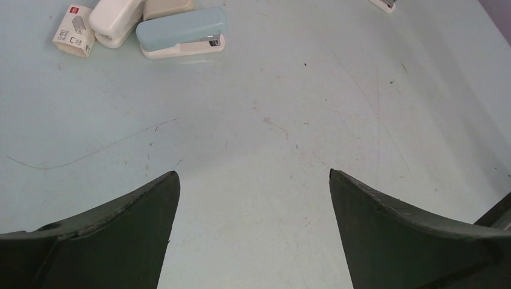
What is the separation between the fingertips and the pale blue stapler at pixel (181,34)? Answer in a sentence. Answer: The distance separating the pale blue stapler at pixel (181,34) from the fingertips is 0.22 m.
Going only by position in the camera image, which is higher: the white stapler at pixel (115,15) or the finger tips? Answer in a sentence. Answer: In the camera image, the white stapler at pixel (115,15) appears higher than the finger tips.
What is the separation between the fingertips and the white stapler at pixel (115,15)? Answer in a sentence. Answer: The distance separating the white stapler at pixel (115,15) from the fingertips is 0.26 m.
